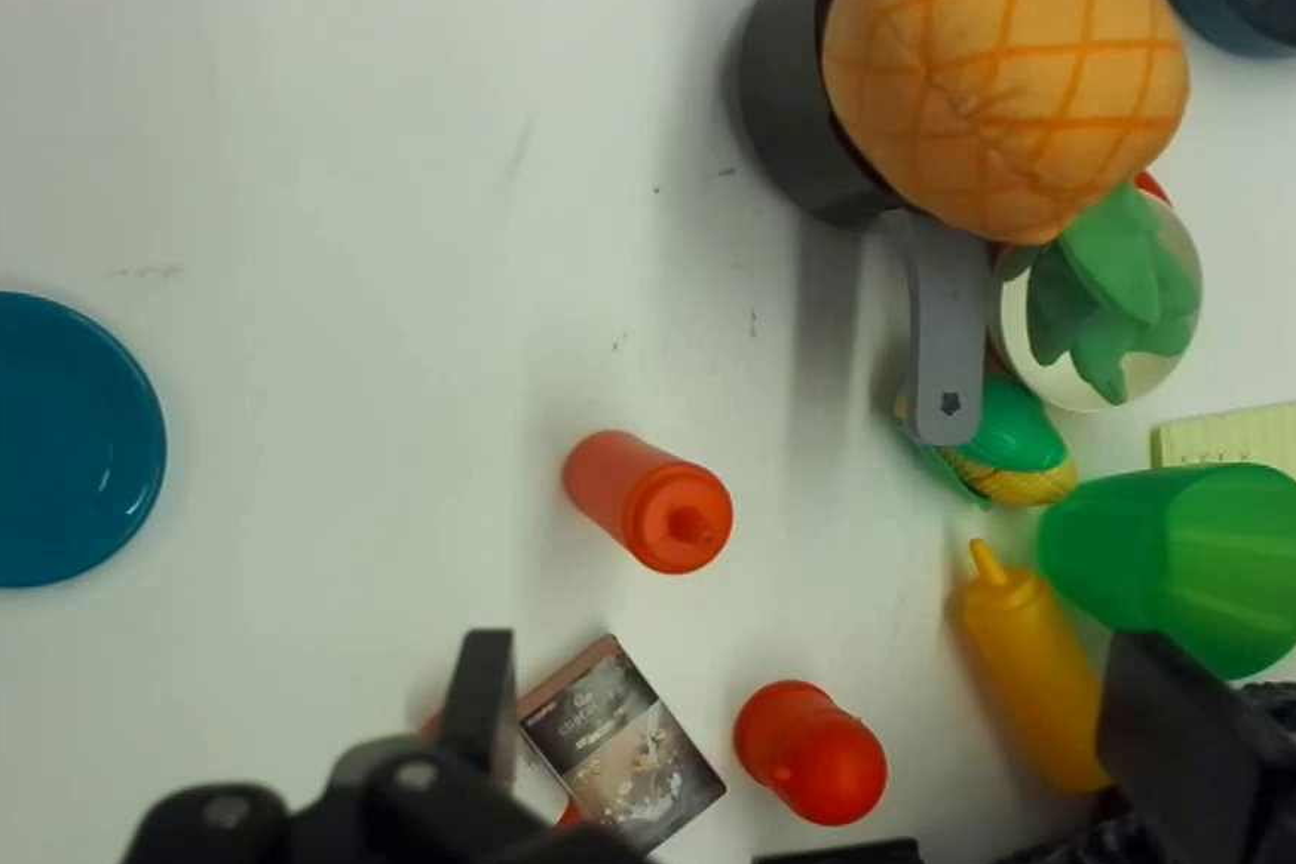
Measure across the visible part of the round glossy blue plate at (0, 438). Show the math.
Actual size ≈ 9.8 cm
Opposite edges: (2, 291), (2, 587)
Size in pixels = 587 − 291 = 296 px
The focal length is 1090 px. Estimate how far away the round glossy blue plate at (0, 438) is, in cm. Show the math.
Distance from the camera = focal length × actual size / size in pixels = 1090 × 9.8 / 296 = 36.1 cm
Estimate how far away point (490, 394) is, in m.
0.400
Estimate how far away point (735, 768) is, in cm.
44.3
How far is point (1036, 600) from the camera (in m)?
0.427
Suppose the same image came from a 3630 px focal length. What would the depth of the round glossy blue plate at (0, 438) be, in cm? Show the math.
Distance from the camera = focal length × actual size / size in pixels = 3630 × 9.8 / 296 = 120.2 cm
